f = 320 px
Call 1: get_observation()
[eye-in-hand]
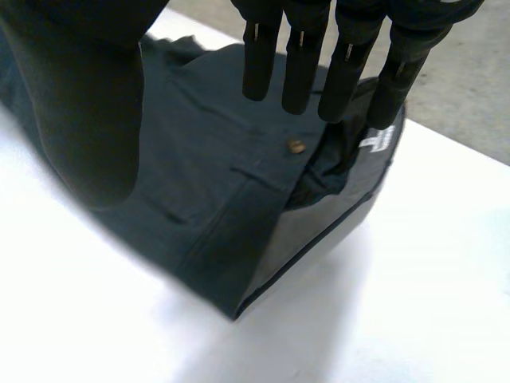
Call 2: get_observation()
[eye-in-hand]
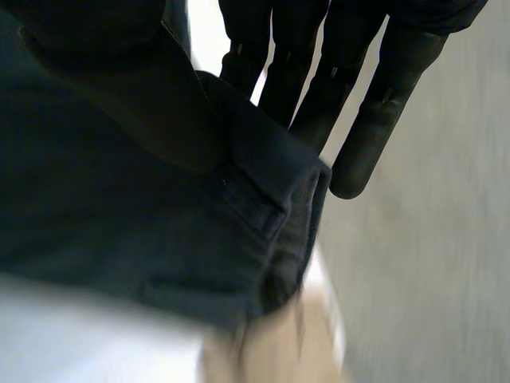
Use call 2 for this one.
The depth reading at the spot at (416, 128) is 55.2 cm.
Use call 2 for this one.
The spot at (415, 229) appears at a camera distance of 56.9 cm.
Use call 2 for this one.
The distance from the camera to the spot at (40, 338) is 17.2 cm.
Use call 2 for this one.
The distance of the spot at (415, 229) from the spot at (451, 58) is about 29.9 cm.
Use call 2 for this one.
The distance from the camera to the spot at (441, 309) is 56.1 cm.
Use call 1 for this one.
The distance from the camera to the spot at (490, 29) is 48.0 cm.
